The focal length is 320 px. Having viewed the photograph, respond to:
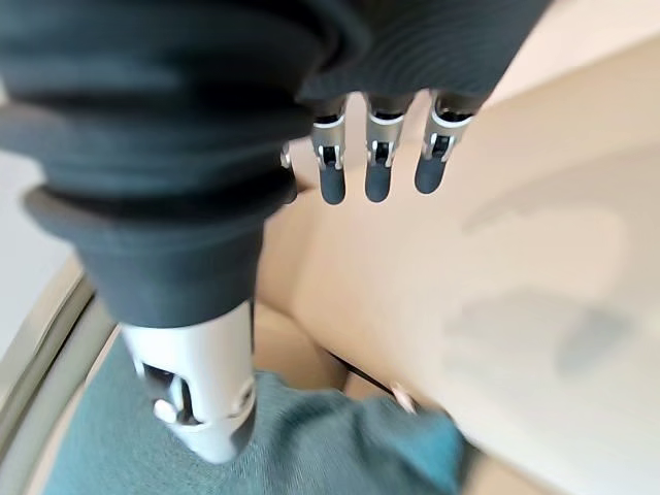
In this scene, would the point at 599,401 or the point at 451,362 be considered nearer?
the point at 599,401

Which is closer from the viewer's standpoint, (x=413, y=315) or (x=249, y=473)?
(x=249, y=473)

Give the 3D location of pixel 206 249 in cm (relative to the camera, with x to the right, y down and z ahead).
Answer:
(-1.7, -0.3, 5.1)

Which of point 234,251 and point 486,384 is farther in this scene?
point 486,384

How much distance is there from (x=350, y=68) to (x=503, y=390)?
21.1 cm

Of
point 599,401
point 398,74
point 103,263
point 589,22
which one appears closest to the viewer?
point 103,263

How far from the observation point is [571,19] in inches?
8.09

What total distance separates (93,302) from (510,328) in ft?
1.693

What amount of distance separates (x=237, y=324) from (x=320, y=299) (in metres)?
0.361

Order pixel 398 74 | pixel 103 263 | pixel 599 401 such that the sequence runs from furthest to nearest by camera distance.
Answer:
1. pixel 599 401
2. pixel 398 74
3. pixel 103 263

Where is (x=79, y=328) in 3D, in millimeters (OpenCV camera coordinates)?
(-334, 89, 464)

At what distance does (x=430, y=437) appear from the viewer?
0.763 feet

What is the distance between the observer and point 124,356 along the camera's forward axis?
330mm

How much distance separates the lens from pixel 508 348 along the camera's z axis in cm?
20.1

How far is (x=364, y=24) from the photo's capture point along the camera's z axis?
0.177 feet

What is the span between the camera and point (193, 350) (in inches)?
2.40

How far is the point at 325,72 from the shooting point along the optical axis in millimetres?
67

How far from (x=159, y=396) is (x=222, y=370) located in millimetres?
14

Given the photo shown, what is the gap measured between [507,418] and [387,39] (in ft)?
0.732

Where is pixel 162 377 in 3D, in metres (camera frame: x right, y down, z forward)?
(-0.030, 0.022, 0.063)

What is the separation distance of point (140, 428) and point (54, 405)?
0.289 meters

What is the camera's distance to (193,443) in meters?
0.075

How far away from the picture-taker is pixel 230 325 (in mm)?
62
